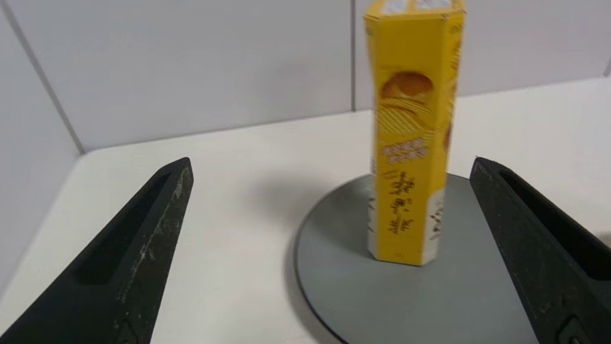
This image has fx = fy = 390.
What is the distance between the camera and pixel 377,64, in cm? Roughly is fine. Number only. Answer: 24
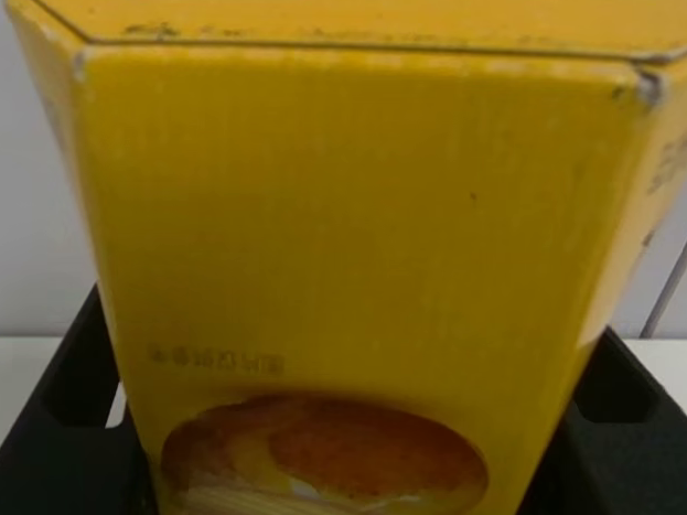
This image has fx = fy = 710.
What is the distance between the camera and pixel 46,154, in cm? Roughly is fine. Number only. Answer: 25
